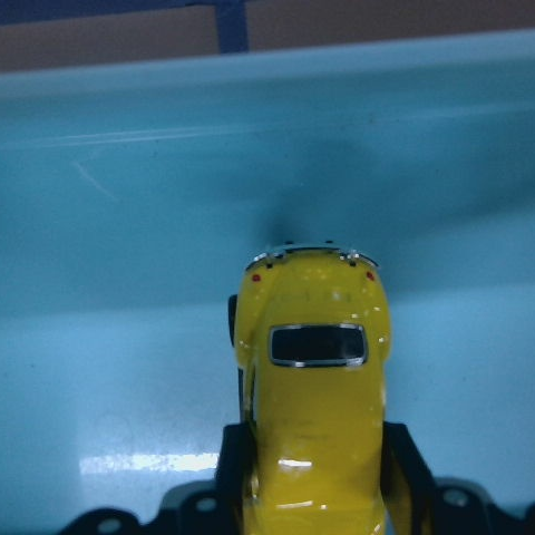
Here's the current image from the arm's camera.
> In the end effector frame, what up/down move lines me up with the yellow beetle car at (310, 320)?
4.5 cm up
